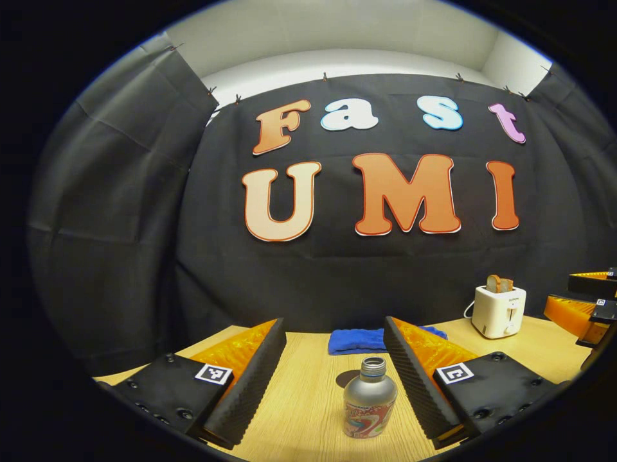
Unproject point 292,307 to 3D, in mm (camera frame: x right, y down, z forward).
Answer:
(-65, 326, 728)

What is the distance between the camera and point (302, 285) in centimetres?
72.5

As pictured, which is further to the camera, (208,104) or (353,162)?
(208,104)

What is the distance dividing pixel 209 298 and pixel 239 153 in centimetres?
79.3

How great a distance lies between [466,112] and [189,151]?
58.80 inches

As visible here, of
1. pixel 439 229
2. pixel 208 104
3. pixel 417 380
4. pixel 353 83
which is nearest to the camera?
pixel 417 380

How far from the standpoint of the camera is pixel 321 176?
2.487ft

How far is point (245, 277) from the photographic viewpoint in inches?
30.67

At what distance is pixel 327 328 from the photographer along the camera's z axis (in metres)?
0.700

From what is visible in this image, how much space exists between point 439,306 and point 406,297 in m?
0.156

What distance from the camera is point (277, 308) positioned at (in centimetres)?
74.1

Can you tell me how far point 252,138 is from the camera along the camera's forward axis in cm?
90.7

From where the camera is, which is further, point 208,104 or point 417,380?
point 208,104

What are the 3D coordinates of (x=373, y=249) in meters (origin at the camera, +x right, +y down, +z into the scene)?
(0.221, 0.072, 0.679)

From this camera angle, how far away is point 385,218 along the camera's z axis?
672 mm

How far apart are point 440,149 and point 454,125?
0.203 meters

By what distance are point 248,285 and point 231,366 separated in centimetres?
74.3

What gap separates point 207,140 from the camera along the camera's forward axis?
1.009 m

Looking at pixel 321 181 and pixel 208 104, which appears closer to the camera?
pixel 321 181

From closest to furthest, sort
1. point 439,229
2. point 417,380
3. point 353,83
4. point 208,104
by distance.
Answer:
1. point 417,380
2. point 439,229
3. point 353,83
4. point 208,104

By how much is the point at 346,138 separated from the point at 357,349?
0.913 metres

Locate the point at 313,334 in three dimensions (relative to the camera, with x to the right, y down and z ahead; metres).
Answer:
(0.012, 0.465, 0.717)

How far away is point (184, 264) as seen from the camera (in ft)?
2.704
